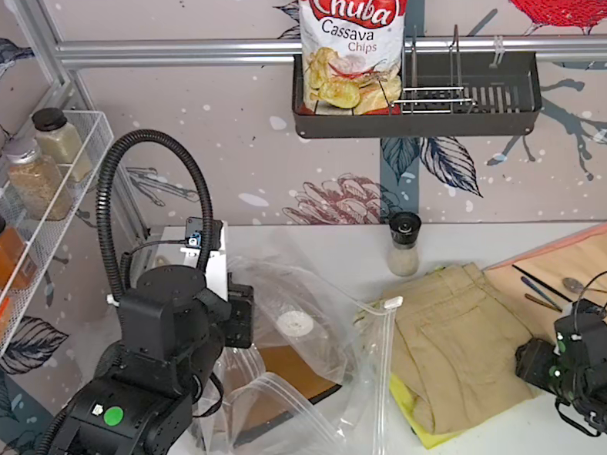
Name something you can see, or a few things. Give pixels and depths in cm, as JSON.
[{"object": "black lid pepper grinder", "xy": [404, 225], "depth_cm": 107.8}]
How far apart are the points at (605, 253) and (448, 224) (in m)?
0.338
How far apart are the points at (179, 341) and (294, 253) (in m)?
0.719
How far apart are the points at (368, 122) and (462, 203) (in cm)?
40.3
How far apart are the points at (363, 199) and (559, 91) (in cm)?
45.7
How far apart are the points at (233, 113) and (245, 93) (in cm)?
5.2
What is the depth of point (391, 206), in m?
1.254
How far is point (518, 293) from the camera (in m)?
1.120
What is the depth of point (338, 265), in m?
1.161
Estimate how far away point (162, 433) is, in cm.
45.3
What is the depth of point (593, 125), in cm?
113.1
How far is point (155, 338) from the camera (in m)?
0.456
